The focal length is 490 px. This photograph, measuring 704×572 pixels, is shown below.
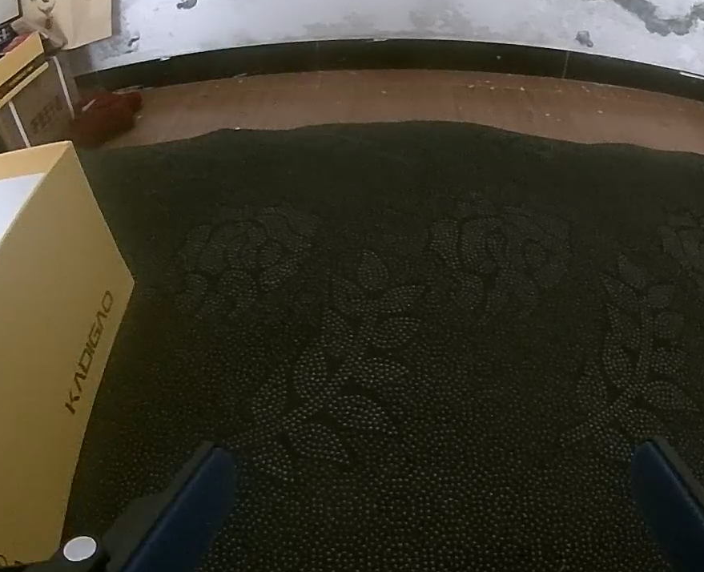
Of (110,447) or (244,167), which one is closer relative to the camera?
(110,447)

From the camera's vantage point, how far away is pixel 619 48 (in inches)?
51.09

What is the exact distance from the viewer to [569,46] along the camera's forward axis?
1.33 m

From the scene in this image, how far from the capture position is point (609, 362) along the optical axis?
0.778 feet

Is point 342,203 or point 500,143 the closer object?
point 342,203

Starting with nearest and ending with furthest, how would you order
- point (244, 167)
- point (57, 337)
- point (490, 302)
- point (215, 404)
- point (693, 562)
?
point (693, 562) < point (57, 337) < point (215, 404) < point (490, 302) < point (244, 167)

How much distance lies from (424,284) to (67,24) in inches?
57.97

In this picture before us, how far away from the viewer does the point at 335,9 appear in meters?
1.32

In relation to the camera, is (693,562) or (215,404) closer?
(693,562)

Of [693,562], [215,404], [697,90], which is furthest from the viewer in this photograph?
[697,90]

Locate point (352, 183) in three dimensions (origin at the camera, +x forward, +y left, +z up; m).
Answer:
(0.347, 0.000, 0.073)

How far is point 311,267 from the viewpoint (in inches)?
11.60

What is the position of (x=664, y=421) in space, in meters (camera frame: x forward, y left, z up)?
(0.210, -0.160, -0.070)

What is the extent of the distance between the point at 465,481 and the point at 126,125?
4.783 feet

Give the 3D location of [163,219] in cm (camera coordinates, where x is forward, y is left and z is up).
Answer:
(33.6, 13.7, 4.8)

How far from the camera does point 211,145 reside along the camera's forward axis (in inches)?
15.62

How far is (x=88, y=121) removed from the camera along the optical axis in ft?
4.12

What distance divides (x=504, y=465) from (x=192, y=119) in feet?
4.49

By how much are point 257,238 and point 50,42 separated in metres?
1.31

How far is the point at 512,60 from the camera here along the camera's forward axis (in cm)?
139.0

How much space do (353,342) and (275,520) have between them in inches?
3.99

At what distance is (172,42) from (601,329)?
1.59 metres

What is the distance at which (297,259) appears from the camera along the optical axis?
300mm
